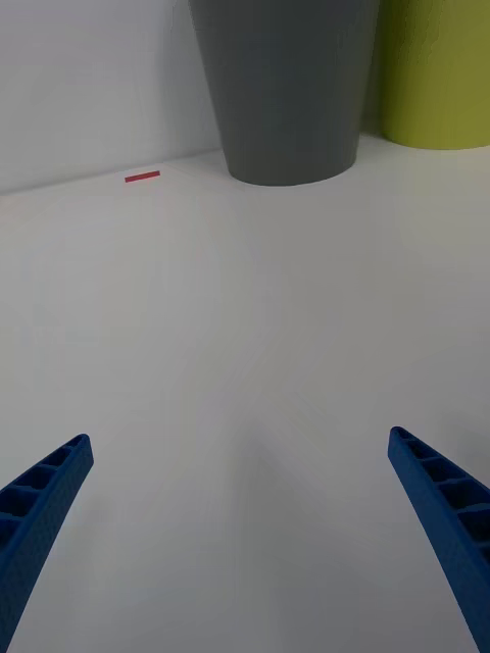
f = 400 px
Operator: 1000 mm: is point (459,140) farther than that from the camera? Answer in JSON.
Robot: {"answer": false}
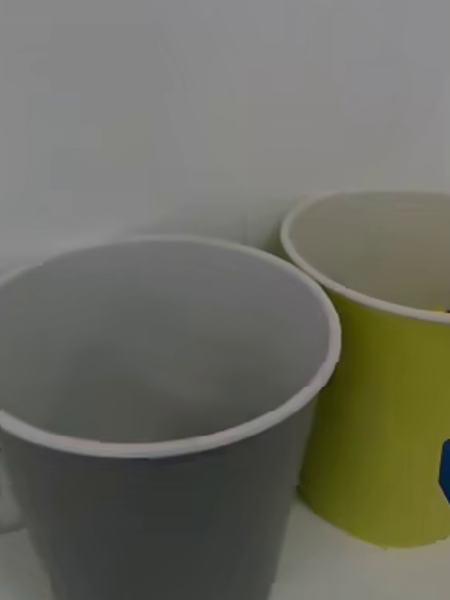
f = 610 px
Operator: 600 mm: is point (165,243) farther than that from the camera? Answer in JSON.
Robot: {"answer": false}
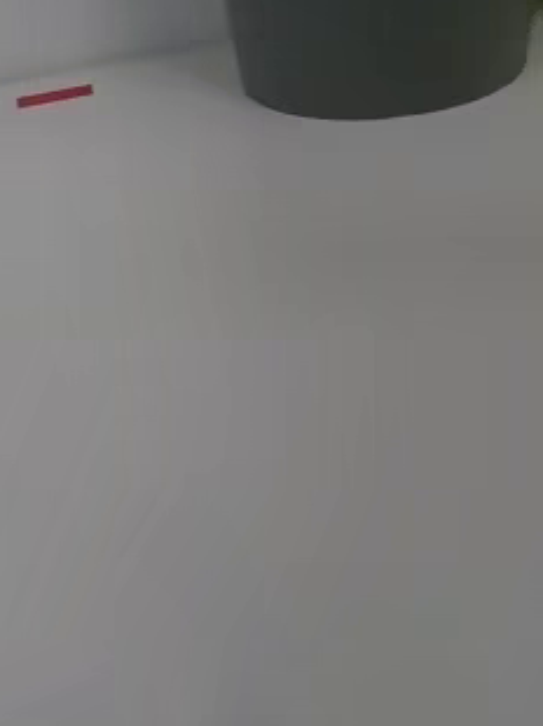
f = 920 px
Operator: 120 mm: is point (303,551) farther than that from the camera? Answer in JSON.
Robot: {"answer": true}
